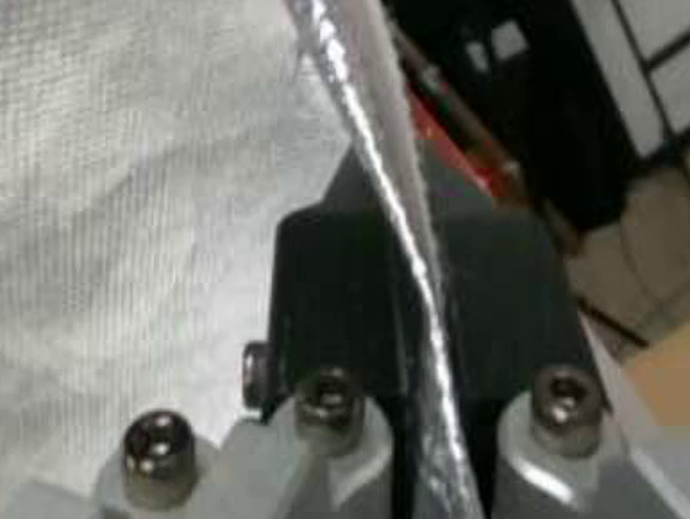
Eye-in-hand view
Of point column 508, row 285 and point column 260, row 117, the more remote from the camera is point column 260, row 117.
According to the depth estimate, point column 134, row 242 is 6.7 inches from the camera.
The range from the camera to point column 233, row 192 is 6.8 inches.
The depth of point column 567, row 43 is 98.9 inches.
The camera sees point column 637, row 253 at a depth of 96.9 inches.
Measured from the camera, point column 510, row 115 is 102.5 inches away.
